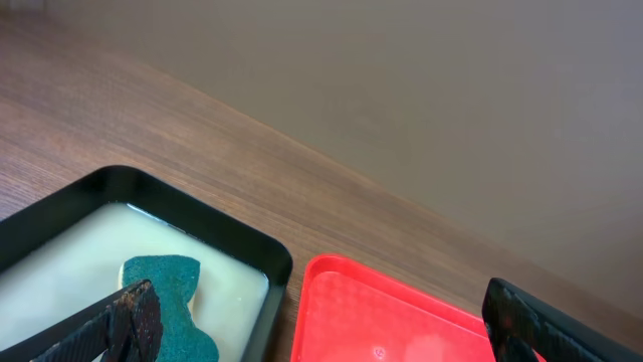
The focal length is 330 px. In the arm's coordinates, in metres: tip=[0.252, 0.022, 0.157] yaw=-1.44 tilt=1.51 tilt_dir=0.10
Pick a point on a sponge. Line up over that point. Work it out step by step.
Sponge: pixel (171, 270)
Where the gripper would land: below the image
Error right in the image ≈ -0.054 m
Error up in the image ≈ 0.107 m
Image right, in the arm's axes = (cos(yaw), sin(yaw)) = (cos(-1.44), sin(-1.44)) = (0.130, -0.991)
Image up, in the arm's axes = (-sin(yaw), cos(yaw)) = (0.991, 0.130)
Move = error right * image right + error up * image up = -0.054 * (0.130, -0.991) + 0.107 * (0.991, 0.130) = (0.099, 0.067) m
Goal = tip + move = (0.252, 0.022) + (0.099, 0.067) = (0.351, 0.089) m
Length of the move = sqrt(0.099^2 + 0.067^2) = 0.120 m
Already lined up (within 0.02 m)? 0.120 >= 0.02, so no
